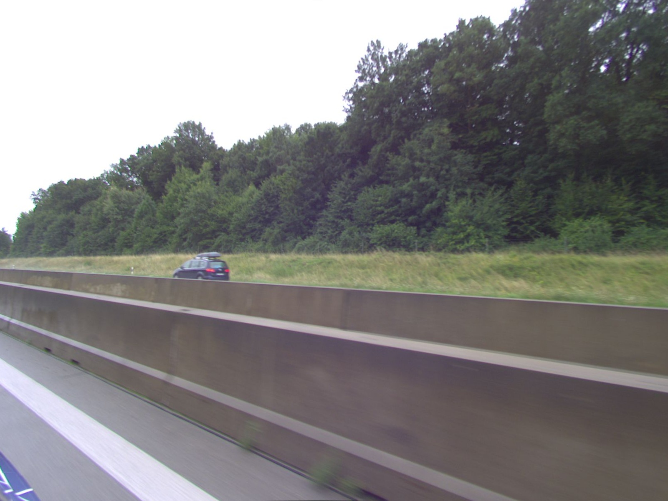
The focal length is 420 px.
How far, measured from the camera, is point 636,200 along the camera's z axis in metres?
35.8

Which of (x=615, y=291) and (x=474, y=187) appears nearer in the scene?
(x=615, y=291)

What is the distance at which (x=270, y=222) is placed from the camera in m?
59.9

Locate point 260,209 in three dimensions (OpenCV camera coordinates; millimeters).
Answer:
(-10630, -5685, 59251)

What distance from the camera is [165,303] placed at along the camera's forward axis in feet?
31.9

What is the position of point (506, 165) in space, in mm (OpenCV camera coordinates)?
(18391, -8820, 45153)

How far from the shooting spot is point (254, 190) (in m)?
66.3

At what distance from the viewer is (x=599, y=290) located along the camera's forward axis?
21416 millimetres

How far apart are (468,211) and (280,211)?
2895 centimetres

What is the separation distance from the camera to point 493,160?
44738mm

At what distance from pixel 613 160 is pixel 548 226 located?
9458mm

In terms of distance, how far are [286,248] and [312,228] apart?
211 inches

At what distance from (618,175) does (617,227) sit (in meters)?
6.70

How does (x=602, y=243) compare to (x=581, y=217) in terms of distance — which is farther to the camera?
(x=581, y=217)

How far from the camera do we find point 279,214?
5976 centimetres

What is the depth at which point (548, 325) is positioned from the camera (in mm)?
4610

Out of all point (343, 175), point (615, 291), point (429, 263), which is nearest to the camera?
point (615, 291)

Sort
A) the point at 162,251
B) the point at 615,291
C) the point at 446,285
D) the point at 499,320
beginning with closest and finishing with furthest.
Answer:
the point at 499,320 < the point at 615,291 < the point at 446,285 < the point at 162,251

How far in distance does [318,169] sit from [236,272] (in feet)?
120

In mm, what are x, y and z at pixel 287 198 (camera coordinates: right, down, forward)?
(-6484, -6894, 56569)

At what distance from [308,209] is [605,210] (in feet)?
111

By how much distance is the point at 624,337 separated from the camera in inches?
164
